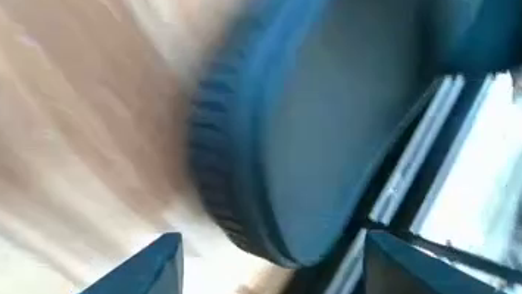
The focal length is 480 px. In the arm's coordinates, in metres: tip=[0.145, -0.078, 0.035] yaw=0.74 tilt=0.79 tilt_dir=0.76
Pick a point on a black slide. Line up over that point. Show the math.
Black slide: at (299, 110)
Where the gripper would land: (142, 189)
Offset right in the picture ≈ 0.053 m
Offset up in the picture ≈ 0.019 m
Picture right, in the arm's axes = (cos(yaw), sin(yaw)) = (cos(0.74), sin(0.74)) = (0.738, 0.674)
Picture up, in the arm's axes = (-sin(yaw), cos(yaw)) = (-0.674, 0.738)
Move = offset right × picture right + offset up × picture up = 0.053 × (0.738, 0.674) + 0.019 × (-0.674, 0.738) = (0.026, 0.050) m
Goal = tip + move = (0.145, -0.078) + (0.026, 0.050) = (0.171, -0.028) m
Length of the move = √(0.026² + 0.050²) = 0.056 m
Lined up already (within 0.02 m)? 0.056 ≥ 0.02, so no
